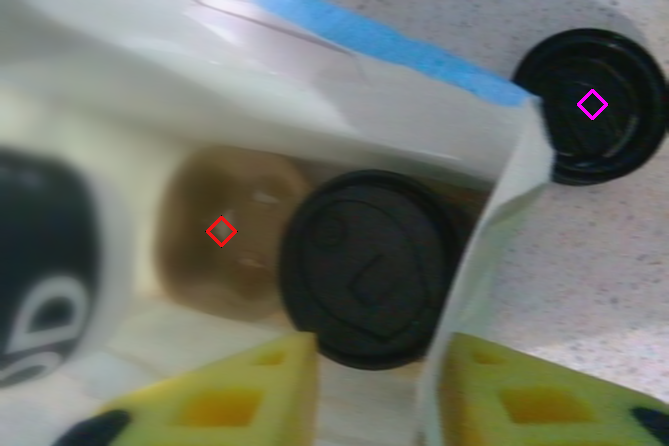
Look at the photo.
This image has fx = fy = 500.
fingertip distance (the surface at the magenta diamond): 25.6cm
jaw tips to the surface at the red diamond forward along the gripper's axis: 20.1cm
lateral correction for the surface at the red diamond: Left: 9.7cm
